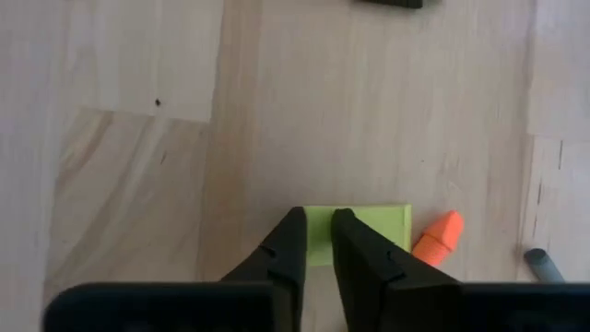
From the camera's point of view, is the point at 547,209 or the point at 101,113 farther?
the point at 547,209

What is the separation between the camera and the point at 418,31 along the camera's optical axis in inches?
3.96

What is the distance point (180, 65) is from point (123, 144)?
2.7 centimetres

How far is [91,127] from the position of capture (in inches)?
3.12

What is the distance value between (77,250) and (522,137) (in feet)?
0.499

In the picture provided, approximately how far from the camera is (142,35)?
81 mm

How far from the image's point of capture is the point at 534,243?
116 millimetres

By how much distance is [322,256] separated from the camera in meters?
0.089

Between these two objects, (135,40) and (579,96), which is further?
(579,96)

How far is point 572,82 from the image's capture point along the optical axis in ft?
0.384

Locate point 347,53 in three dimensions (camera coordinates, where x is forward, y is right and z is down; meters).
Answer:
(0.095, 0.017, -0.037)

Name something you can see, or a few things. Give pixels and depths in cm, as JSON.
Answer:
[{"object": "small yellow-green eraser", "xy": [390, 223], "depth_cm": 9.4}]

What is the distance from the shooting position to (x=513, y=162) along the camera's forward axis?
112mm

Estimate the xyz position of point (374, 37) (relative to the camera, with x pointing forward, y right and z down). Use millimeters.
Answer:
(97, 27, -43)

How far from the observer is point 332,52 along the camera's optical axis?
0.308 feet

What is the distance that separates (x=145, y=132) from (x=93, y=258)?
37 mm

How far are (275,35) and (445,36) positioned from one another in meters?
0.060

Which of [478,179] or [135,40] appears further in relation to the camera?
[478,179]
